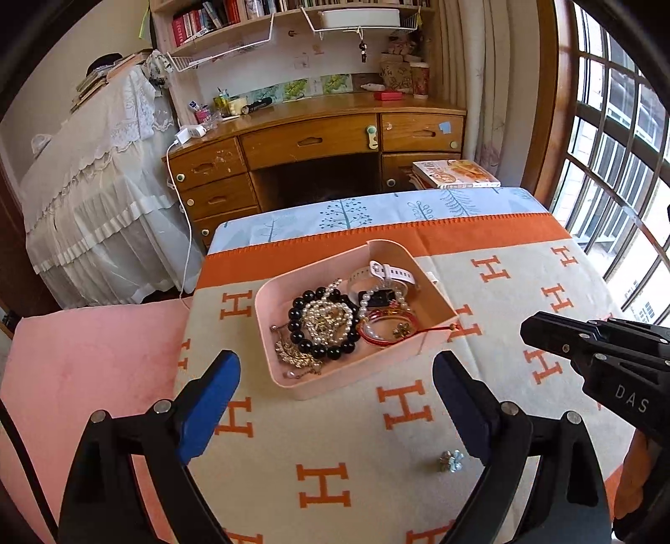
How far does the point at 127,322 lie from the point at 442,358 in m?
0.70

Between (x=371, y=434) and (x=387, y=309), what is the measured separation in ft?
0.44

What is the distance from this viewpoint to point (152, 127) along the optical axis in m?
0.75

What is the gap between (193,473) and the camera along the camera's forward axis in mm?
184

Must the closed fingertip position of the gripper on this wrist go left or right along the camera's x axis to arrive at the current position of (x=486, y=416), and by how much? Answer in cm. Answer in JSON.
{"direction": "right", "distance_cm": 5.0}

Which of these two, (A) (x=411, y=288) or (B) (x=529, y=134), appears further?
(B) (x=529, y=134)

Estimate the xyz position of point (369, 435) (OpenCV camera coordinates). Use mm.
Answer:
(32, 138, 204)

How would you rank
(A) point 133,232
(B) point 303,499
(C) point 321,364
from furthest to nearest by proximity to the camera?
(A) point 133,232 → (C) point 321,364 → (B) point 303,499

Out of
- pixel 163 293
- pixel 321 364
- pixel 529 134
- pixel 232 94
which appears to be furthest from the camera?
pixel 163 293

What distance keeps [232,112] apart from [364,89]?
0.67 m

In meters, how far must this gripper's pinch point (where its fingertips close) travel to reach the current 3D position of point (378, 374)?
0.13

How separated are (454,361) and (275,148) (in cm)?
92.3

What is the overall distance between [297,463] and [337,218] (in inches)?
14.05

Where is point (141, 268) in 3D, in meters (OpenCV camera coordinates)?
(-0.978, -0.082, 1.046)

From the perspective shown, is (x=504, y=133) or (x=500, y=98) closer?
(x=500, y=98)

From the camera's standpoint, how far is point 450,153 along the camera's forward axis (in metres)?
0.84

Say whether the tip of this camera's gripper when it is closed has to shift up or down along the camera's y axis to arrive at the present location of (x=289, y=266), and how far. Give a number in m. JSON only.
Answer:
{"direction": "up", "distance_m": 0.059}

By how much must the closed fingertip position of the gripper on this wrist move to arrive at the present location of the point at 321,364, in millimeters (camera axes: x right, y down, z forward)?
(-12, 46, 121)

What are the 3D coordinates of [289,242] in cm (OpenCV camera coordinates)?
(-6.7, -6.4, 38.7)

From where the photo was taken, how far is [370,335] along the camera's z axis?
0.26m

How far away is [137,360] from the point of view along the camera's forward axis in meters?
0.42

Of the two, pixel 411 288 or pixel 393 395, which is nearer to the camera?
pixel 393 395

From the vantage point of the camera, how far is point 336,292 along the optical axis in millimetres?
297

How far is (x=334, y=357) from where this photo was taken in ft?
0.80

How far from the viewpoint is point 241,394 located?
243 millimetres

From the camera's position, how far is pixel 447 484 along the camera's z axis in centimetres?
15.9

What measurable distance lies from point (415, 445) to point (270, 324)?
201mm
